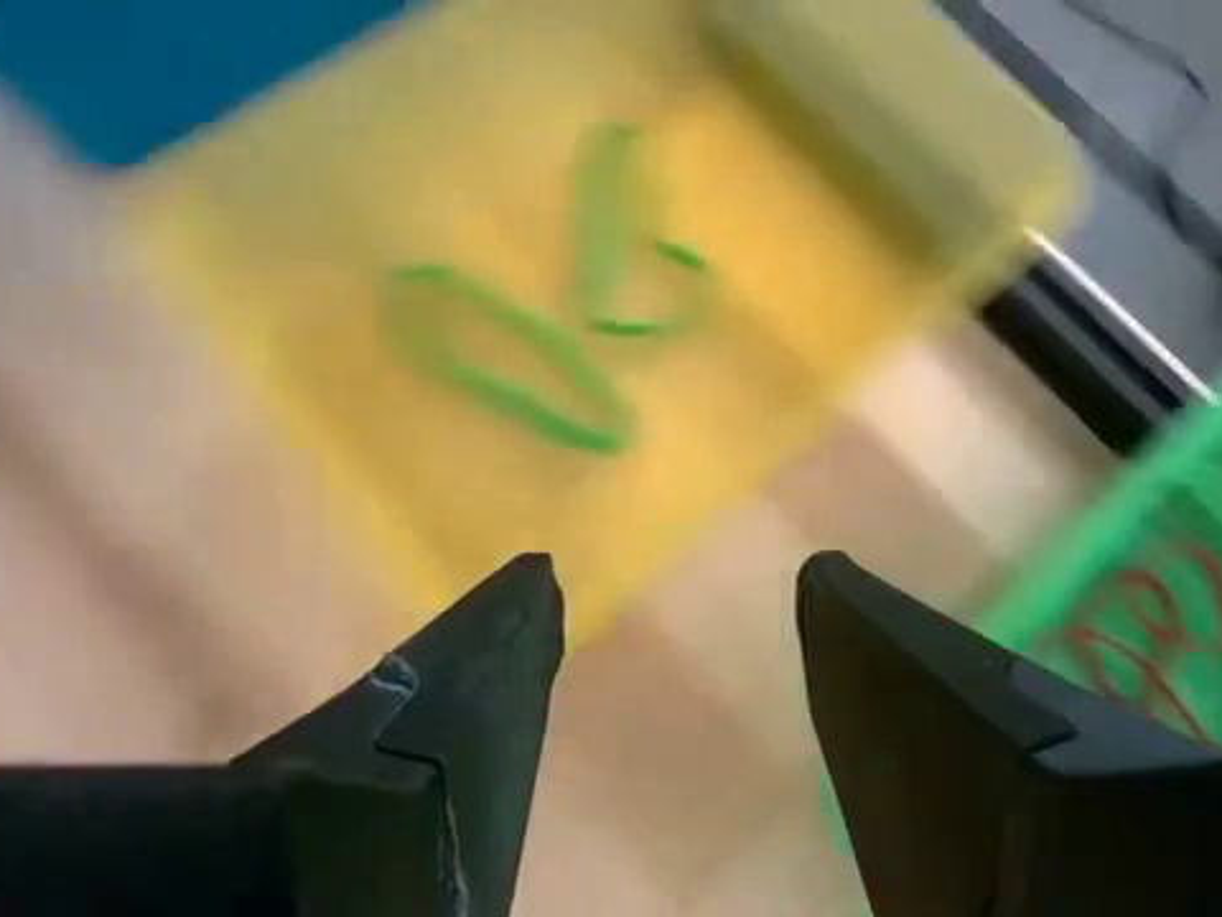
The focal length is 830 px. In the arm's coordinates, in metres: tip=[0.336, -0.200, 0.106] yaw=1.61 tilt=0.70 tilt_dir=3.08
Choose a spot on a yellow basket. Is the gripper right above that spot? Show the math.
Yellow basket: at (856, 202)
Where the gripper would land: (617, 665)
Gap right in the picture ≈ 0.074 m
Gap up in the picture ≈ 0.139 m
Picture right, in the arm's axes = (cos(yaw), sin(yaw)) = (cos(1.61), sin(1.61)) = (-0.039, 0.999)
Picture up, in the arm's axes = (-sin(yaw), cos(yaw)) = (-0.999, -0.039)
Move = gap right * picture right + gap up * picture up = 0.074 * (-0.039, 0.999) + 0.139 * (-0.999, -0.039) = (-0.142, 0.069) m
Target = tip + move = (0.336, -0.200) + (-0.142, 0.069) = (0.194, -0.131) m
Length of the move = sqrt((-0.142)^2 + 0.069^2) = 0.158 m
Lined up (within 0.02 m)? 0.158 >= 0.02, so no
